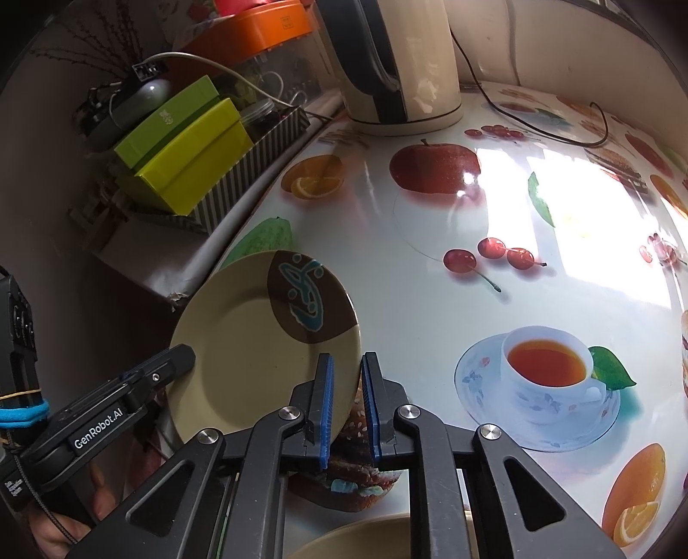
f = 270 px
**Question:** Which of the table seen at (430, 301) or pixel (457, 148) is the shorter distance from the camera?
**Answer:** table seen at (430, 301)

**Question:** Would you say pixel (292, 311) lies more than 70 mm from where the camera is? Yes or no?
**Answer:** Yes.

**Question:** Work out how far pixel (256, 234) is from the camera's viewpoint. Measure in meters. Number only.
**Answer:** 0.220

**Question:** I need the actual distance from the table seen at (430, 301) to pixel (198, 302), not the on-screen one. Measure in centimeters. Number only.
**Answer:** 16.2

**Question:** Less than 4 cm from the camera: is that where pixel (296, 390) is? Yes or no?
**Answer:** No.

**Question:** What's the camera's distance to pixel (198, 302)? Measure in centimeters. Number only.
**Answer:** 17.9

